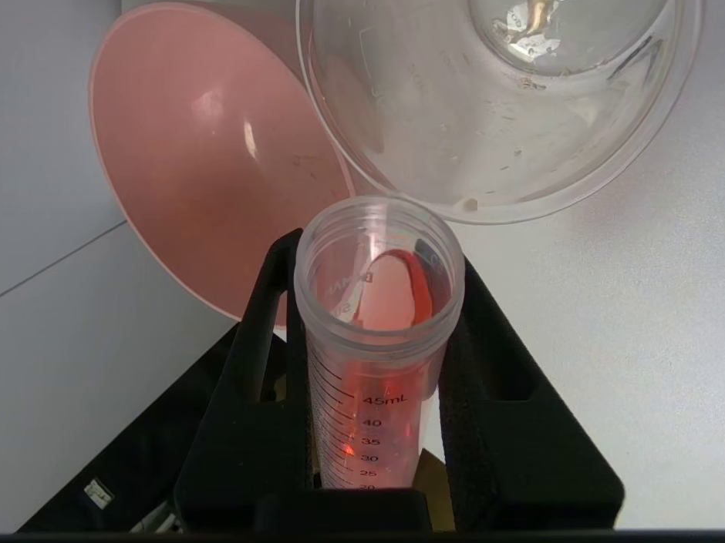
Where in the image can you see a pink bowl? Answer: x=206, y=155
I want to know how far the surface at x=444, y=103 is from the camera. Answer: 23cm
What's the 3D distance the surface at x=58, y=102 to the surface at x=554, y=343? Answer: 31cm
